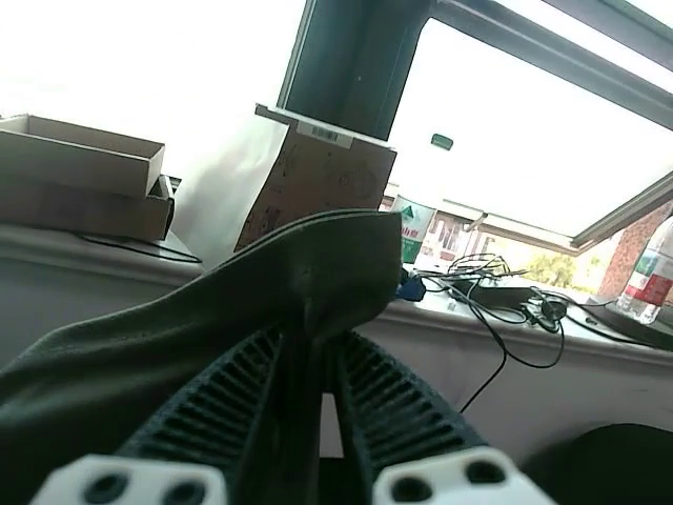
Operator: What's the camera's distance to pixel (551,301)?
Robot: It's 75.3 cm away.
Operator: For this image, determine the depth of pixel (104,185).
Robot: That's 46.6 cm.
Operator: Depth check: which is nearer the camera, pixel (387,21) or pixel (393,485)?
Robot: Pixel (393,485), I think.
Operator: How far away does pixel (493,139) sit from the point where this was shot?
Robot: About 100.4 cm from the camera.
Operator: does pixel (242,71) exceed 170 cm in distance from the camera
Robot: nope
Operator: Estimate the distance from the camera to pixel (98,188).
Robot: Its depth is about 46.6 cm.
Operator: Taking depth into account, what's the distance between pixel (242,71) and pixel (98,188)?
Robot: Around 38.1 cm, point to point.
